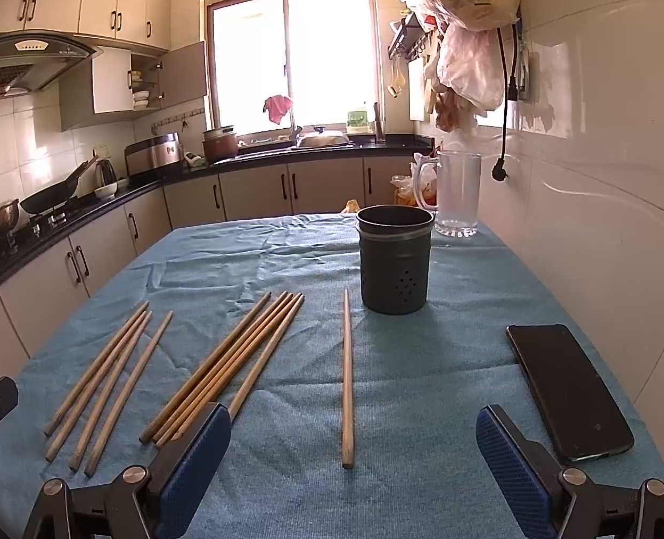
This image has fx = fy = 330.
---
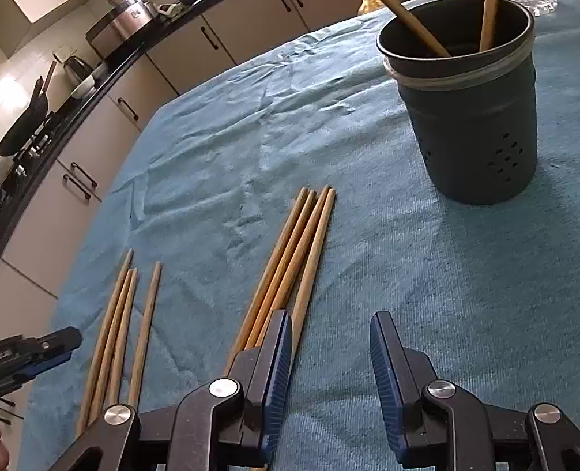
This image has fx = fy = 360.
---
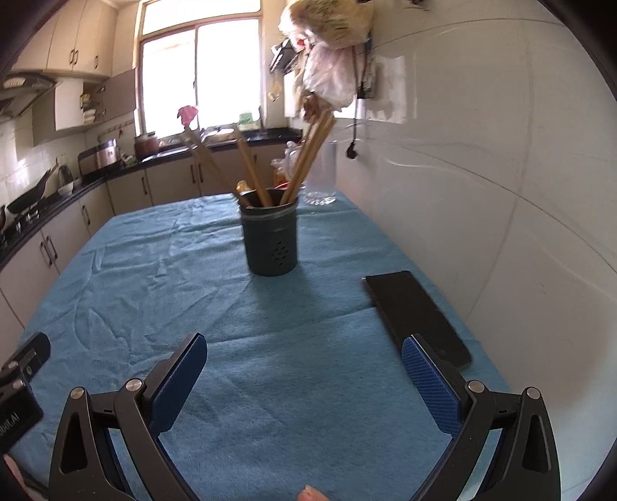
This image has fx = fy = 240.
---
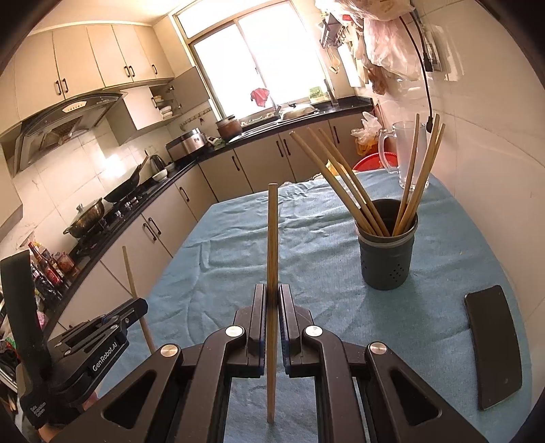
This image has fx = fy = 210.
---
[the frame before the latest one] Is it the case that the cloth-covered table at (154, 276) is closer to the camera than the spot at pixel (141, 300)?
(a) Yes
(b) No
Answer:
b
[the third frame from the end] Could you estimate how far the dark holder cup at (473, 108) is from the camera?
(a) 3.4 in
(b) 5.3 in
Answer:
b
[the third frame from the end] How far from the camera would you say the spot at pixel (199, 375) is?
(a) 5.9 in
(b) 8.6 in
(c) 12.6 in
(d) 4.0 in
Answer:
b
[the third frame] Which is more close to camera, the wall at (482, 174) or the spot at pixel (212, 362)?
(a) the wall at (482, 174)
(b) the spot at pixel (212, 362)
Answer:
b
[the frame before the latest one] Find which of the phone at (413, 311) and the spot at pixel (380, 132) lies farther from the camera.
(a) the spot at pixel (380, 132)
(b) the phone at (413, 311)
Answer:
a
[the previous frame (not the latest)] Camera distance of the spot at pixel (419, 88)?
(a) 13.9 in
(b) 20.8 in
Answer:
a
